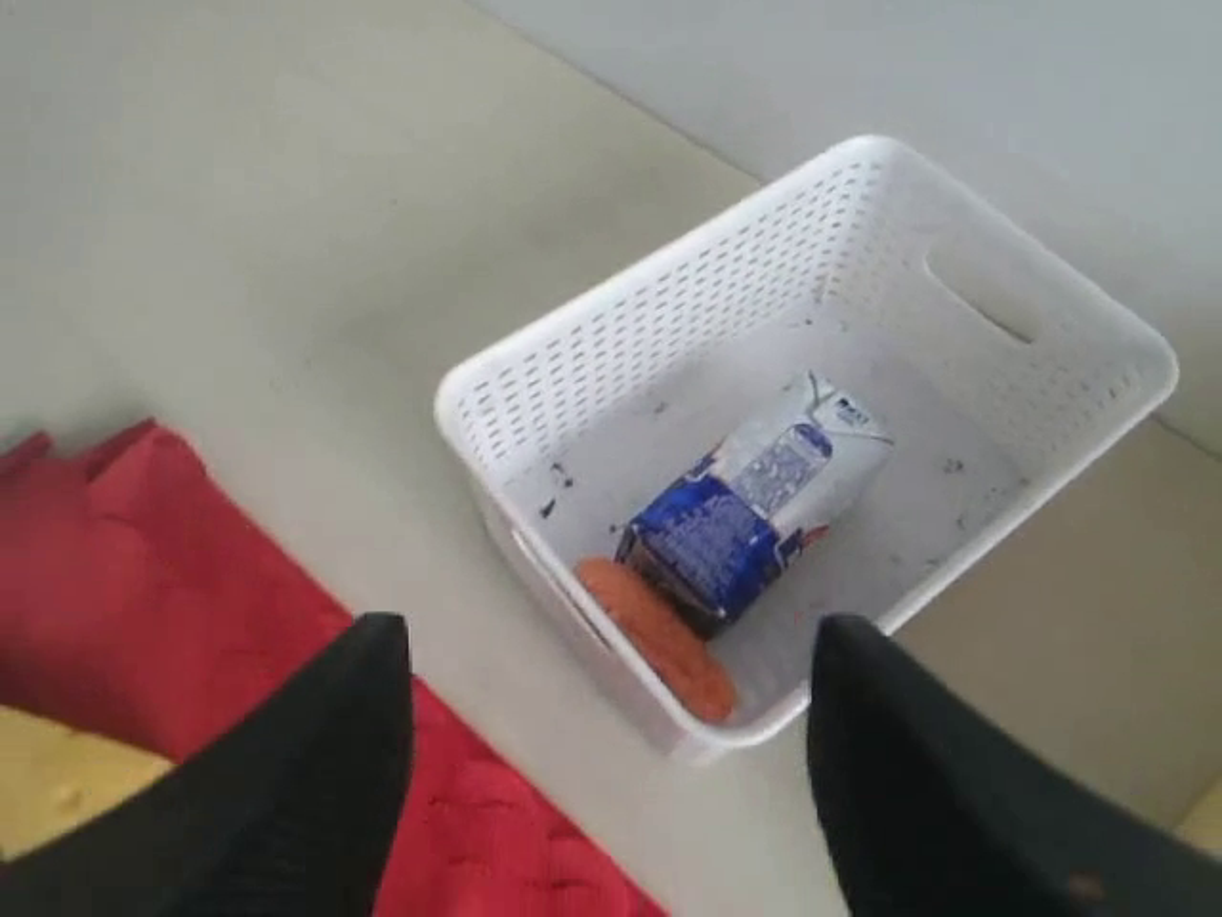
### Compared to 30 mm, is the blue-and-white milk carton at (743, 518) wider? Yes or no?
Yes.

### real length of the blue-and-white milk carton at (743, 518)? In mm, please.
104 mm.

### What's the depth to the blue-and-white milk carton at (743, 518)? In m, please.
0.318 m.

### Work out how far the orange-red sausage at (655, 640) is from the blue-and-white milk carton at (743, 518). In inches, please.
2.0 in.

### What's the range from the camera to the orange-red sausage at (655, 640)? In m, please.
0.320 m.

